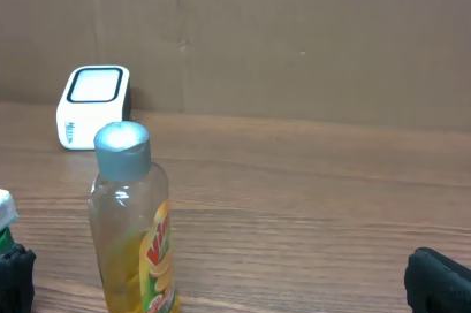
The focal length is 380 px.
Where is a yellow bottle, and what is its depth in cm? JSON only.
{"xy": [130, 234], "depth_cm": 21.8}
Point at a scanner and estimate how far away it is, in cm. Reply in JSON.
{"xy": [95, 106], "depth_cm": 51.0}
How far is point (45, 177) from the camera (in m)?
0.462
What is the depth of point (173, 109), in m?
0.658
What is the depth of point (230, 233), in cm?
37.4
